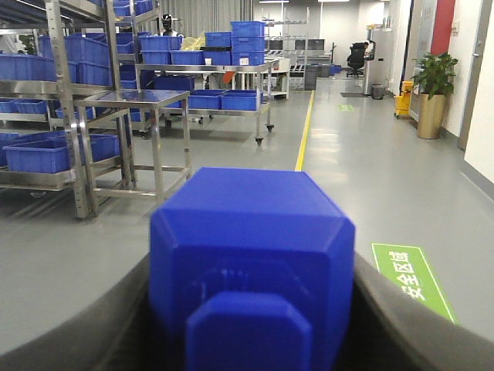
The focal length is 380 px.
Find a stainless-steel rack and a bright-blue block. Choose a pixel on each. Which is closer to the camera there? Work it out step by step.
Stainless-steel rack: at (68, 117), depth ≈ 227.4 cm
Bright-blue block: at (252, 263), depth ≈ 7.6 cm
Compare the depths: 7.6 < 227.4
Answer: bright-blue block
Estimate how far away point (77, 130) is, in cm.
235.4
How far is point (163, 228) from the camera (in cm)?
8.1
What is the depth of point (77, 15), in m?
2.600
